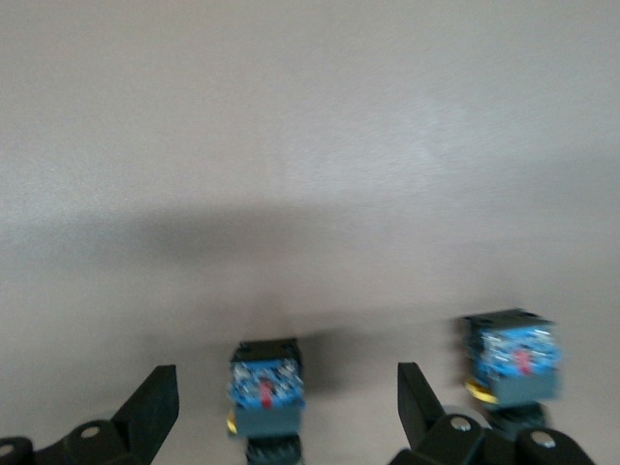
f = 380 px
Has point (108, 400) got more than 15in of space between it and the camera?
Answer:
no
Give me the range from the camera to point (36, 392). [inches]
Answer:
roughly 8.1in
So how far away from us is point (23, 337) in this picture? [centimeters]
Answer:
roughly 20.2cm
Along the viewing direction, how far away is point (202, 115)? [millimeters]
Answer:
roughly 191mm
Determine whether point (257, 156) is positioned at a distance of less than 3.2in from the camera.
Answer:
no
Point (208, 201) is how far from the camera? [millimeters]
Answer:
roughly 196mm
